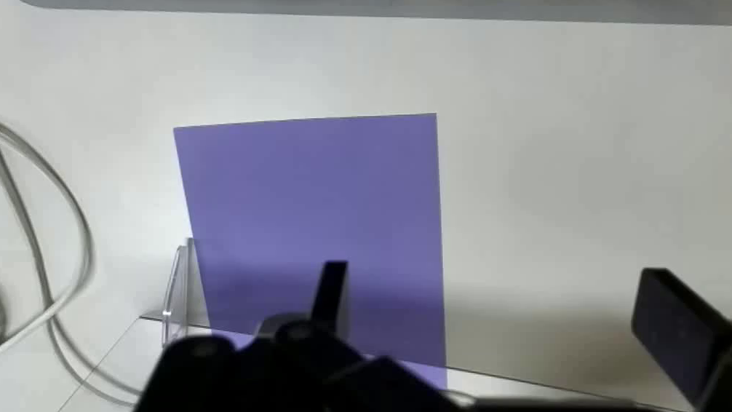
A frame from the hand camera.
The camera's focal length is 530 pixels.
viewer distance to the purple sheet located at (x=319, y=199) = 21.8 inches
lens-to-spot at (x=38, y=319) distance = 23.3 inches
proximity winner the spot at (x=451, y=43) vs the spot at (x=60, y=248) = the spot at (x=451, y=43)
